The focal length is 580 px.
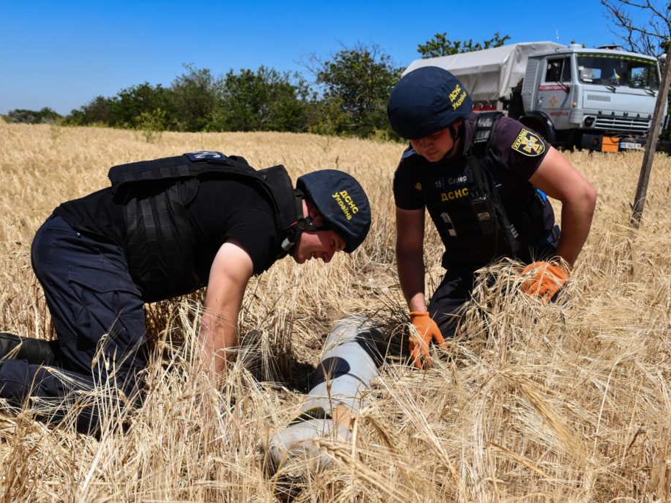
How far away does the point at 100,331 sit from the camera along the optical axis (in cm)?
229

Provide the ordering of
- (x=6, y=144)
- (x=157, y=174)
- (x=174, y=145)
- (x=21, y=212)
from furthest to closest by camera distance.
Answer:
(x=174, y=145)
(x=6, y=144)
(x=21, y=212)
(x=157, y=174)

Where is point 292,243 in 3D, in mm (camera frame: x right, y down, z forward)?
(-185, -34, 2443)

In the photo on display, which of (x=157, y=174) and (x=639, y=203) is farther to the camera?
(x=639, y=203)

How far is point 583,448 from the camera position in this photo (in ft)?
5.75

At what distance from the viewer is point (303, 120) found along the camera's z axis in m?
42.0

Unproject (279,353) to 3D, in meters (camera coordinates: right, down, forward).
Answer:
(-0.30, 0.55, 3.10)

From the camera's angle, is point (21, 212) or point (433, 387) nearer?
point (433, 387)

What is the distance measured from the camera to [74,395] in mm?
2209

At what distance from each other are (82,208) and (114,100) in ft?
220

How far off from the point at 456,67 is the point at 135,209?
19.1m

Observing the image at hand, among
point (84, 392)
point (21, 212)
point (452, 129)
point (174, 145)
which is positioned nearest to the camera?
point (84, 392)

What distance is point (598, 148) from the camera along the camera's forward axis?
14017 millimetres

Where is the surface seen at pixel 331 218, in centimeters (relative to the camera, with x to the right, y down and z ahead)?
(-2, -14, 244)

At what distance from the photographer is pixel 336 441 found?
5.33 feet

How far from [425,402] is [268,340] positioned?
897mm

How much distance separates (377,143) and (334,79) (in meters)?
23.3

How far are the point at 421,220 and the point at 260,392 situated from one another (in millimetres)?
1557

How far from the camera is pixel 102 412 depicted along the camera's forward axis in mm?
2265

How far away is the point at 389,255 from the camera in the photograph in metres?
5.45

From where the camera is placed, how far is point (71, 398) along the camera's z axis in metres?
2.22

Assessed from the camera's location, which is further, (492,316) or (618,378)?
(492,316)

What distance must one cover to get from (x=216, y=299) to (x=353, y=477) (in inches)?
34.1
